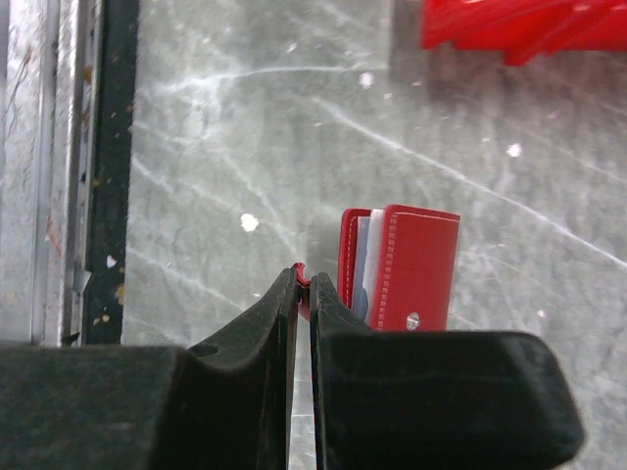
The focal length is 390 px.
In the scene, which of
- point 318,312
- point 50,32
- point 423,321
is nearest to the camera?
point 318,312

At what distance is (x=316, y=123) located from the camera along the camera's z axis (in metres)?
0.22

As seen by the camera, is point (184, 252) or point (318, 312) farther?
point (184, 252)

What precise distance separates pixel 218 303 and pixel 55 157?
130mm

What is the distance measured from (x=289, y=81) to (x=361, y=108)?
44 millimetres

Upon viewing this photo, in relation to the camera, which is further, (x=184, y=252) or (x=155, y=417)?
(x=184, y=252)

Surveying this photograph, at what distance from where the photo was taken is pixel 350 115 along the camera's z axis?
0.726 ft

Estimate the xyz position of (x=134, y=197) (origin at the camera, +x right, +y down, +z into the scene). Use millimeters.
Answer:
(-110, -21, 226)

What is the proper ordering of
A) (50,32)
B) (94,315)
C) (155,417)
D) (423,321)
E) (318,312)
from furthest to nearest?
(94,315), (50,32), (423,321), (318,312), (155,417)

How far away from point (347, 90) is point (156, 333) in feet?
0.60

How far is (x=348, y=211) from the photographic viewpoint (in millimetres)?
184

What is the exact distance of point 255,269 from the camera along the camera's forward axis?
0.23m

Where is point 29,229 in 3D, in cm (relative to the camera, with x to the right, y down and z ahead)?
(-17.5, -0.2, 22.9)

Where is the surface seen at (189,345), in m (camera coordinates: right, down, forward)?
(-0.079, 0.068, 0.231)

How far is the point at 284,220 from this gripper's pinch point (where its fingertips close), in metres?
0.08

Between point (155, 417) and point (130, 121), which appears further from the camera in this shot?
point (130, 121)

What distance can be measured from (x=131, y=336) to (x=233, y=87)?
0.16 meters

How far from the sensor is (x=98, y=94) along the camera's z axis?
9.21 inches

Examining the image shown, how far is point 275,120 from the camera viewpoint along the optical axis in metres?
0.22

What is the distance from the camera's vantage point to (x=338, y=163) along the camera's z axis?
0.732 feet

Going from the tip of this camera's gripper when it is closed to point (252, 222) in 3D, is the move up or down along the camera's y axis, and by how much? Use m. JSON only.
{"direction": "up", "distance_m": 0.022}

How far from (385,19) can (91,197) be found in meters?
0.21

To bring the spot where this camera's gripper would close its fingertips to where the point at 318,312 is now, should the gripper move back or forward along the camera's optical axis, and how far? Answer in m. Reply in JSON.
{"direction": "back", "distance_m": 0.050}

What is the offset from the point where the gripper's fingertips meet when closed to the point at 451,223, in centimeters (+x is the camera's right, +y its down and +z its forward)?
(6.6, -2.1, 3.6)

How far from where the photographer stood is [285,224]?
22.6 centimetres

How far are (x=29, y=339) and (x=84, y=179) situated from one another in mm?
103

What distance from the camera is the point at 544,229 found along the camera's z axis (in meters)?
0.22
